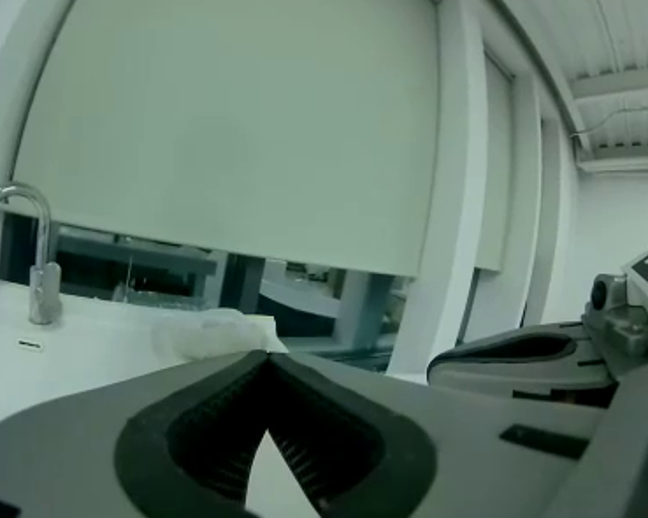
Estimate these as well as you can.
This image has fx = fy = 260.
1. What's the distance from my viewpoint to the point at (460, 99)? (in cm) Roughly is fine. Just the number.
113
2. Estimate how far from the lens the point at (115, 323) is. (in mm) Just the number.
429
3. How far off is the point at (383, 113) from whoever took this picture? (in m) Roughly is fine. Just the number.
1.00
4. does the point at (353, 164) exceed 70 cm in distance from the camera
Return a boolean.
true
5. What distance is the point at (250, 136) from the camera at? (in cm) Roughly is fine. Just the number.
72
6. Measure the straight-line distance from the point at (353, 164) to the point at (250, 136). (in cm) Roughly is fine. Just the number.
41
